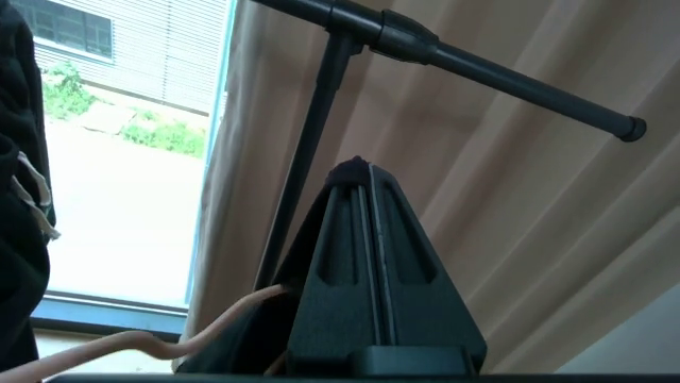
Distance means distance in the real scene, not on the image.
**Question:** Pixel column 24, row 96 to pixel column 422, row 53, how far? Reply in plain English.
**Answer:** The segment joining pixel column 24, row 96 and pixel column 422, row 53 has a length of 408 millimetres.

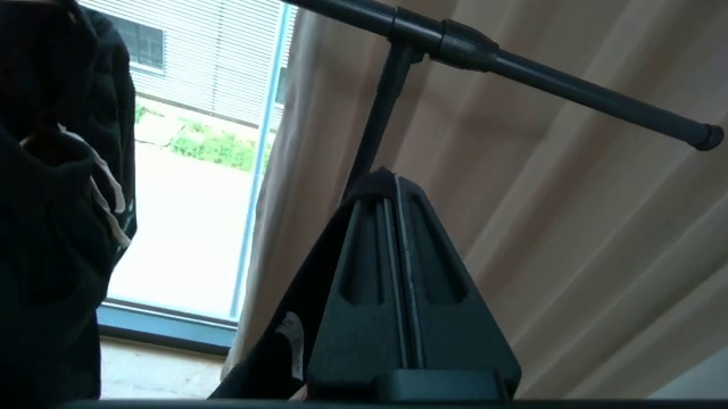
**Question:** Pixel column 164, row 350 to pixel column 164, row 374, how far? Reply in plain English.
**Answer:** The segment joining pixel column 164, row 350 and pixel column 164, row 374 has a length of 80 millimetres.

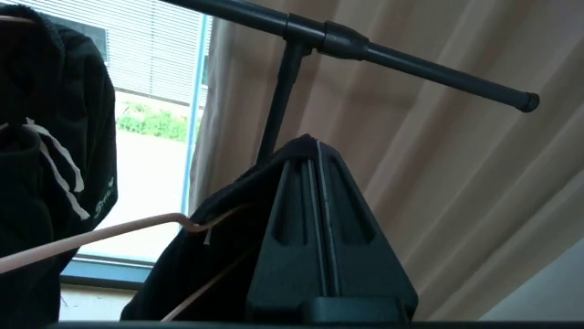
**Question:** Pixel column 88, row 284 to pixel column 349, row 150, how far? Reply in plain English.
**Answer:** The segment joining pixel column 88, row 284 and pixel column 349, row 150 has a length of 1132 millimetres.

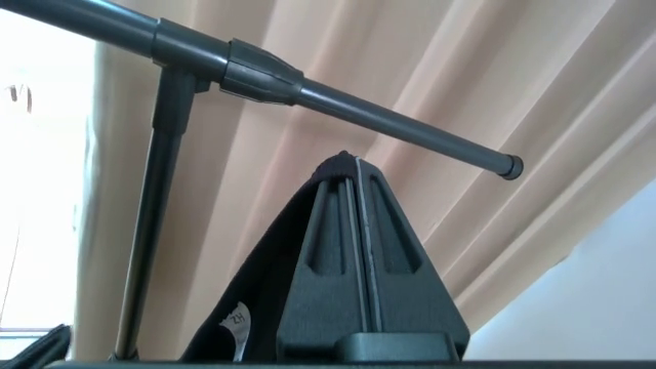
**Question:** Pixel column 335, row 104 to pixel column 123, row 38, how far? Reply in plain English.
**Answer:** The segment joining pixel column 335, row 104 and pixel column 123, row 38 has a length of 130 millimetres.

